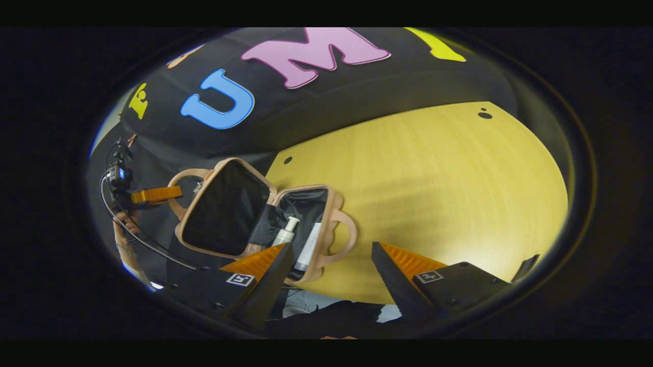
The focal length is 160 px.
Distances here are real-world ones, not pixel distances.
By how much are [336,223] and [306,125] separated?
483 mm

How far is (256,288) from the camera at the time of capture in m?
0.07

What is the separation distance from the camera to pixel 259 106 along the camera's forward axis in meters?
0.45

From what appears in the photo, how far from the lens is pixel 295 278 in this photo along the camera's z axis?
11.63 inches

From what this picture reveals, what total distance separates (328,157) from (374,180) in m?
0.23

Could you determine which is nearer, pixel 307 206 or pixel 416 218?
pixel 416 218

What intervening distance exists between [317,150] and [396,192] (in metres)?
0.40

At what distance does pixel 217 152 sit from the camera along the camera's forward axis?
1.925 feet

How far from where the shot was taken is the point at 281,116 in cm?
52.9

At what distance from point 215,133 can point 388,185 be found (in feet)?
2.44

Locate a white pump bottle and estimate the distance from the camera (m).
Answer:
[285, 232], 0.430 m

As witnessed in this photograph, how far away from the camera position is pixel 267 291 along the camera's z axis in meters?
0.07

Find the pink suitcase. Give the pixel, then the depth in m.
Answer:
[334, 224], 0.363 m

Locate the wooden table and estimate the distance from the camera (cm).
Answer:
(433,178), 28.8 cm

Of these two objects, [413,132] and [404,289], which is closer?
[404,289]

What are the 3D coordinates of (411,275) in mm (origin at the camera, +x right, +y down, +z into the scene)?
(56, 60, 75)

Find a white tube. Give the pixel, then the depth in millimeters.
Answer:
(309, 247), 365 millimeters

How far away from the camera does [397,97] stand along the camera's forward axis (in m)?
0.39

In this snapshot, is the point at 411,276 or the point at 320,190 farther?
the point at 320,190

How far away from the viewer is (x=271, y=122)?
0.55 metres

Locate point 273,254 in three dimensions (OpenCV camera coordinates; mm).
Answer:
(-47, 58, 121)
